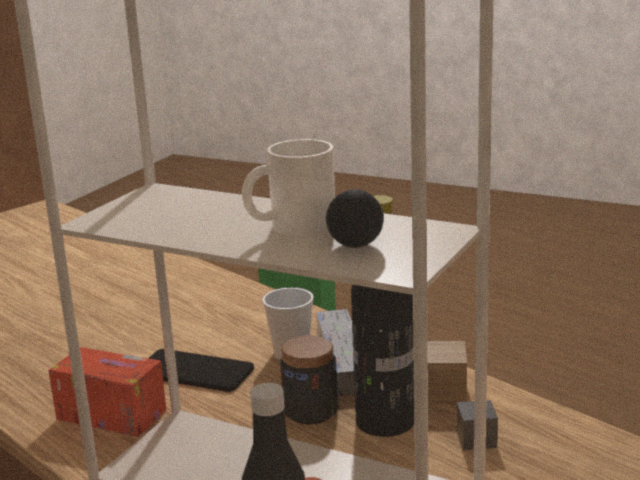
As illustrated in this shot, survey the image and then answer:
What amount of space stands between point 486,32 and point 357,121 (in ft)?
13.08

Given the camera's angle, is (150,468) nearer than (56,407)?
Yes

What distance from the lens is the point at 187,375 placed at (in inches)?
54.55

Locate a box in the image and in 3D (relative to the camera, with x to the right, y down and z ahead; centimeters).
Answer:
(111, 391), at (-26.4, 19.2, 124.7)

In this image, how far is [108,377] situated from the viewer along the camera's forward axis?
4.105 ft

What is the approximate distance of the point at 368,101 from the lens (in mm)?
4823

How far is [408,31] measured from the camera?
4.60 m

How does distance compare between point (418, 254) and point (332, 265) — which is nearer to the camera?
point (418, 254)

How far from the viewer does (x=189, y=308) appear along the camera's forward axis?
1.61 meters

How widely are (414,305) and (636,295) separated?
2851mm

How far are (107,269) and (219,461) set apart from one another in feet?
2.26

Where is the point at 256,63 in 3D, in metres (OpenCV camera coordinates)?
(-0.326, -0.905, 5.046)

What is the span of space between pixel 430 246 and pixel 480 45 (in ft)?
0.65

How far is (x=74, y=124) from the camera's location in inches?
187.00

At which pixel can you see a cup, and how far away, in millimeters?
[287, 318], 1393 millimeters

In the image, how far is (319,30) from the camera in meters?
4.81

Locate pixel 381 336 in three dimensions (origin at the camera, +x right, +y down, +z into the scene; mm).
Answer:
(74, 116, 1181)

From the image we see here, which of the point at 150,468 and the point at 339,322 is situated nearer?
the point at 150,468

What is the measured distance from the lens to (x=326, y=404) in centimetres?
125.7
